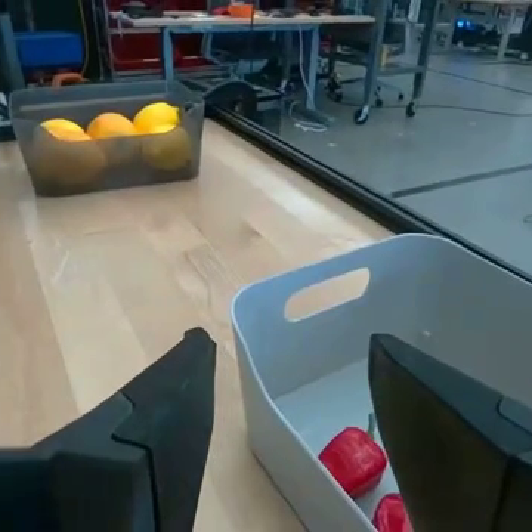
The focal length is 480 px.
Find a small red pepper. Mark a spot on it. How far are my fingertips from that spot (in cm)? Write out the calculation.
Where the fingertips would meet: at (299, 350), depth ≈ 10.9 cm
Small red pepper: at (353, 458), depth ≈ 20.9 cm
Ahead = object depth - fingertip depth = 20.9 - 10.9 = 10.0 cm
Right of the fingertips ≈ 3.4 cm
Down from the fingertips ≈ 6.5 cm
Total distance = √(ahead² + right² + down²) = √(10.0² + 3.4² + 6.5²) = 12.4 cm
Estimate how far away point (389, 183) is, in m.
2.740
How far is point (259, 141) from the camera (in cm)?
65.3
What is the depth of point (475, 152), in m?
3.273
